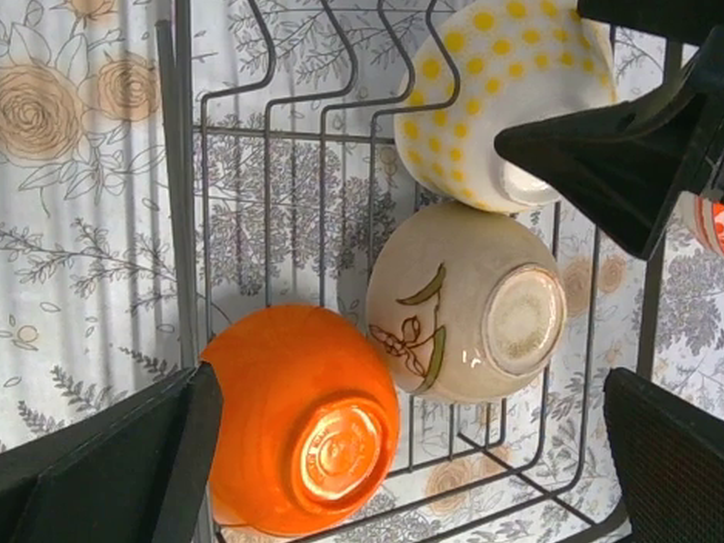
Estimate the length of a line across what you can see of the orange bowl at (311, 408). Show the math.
Physical span ≈ 10.3 cm
Edges: (297, 306), (308, 533)
Apparent span = sqrt((308 - 297)^2 + (533 - 306)^2) = 227 px
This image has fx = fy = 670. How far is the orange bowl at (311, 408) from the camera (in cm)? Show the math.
Depth = focal length * physical span / apparent span = 670 * 10.3 / 227 = 30.4 cm
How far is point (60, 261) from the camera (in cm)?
28.7
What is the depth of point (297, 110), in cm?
34.2
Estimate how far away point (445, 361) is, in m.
0.334
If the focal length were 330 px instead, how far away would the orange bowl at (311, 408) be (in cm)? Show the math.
Depth = focal length * physical span / apparent span = 330 * 10.3 / 227 = 15.0 cm
